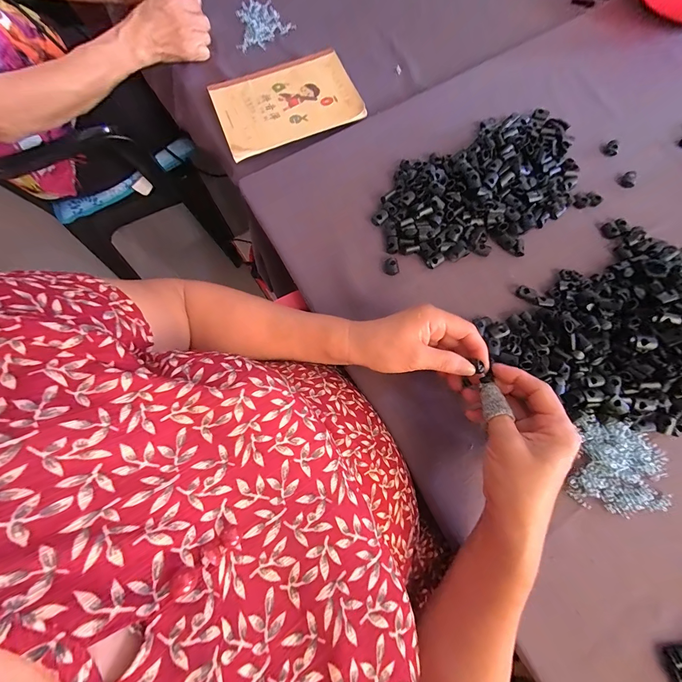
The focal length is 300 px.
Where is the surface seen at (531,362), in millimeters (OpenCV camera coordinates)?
(208, 24, 334)

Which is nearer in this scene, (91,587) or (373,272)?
(91,587)

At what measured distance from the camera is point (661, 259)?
1.187ft

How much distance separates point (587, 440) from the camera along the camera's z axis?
31.8cm

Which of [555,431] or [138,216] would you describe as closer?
[555,431]

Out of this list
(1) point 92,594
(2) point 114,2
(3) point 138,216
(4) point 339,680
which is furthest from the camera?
(3) point 138,216

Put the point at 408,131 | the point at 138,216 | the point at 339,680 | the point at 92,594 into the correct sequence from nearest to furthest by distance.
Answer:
the point at 92,594 → the point at 339,680 → the point at 408,131 → the point at 138,216

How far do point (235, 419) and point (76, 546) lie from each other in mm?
86

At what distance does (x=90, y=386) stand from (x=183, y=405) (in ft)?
0.153

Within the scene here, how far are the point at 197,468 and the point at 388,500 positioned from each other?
0.172m

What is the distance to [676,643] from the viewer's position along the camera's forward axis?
28.3 cm

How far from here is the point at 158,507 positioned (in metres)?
0.154

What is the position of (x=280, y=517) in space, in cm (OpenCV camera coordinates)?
(-3.7, 10.7, 18.6)

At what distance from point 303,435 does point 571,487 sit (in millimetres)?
297

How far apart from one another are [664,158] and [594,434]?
410 mm

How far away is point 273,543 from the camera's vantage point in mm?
179

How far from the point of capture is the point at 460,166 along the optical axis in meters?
0.399

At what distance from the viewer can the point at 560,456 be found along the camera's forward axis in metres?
0.238

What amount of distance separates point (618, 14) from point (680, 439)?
0.682 meters

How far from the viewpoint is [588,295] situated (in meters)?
0.350

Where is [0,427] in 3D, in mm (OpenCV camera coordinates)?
(-145, 37, 130)

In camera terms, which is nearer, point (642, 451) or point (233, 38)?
point (642, 451)

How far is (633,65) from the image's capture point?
46.5cm
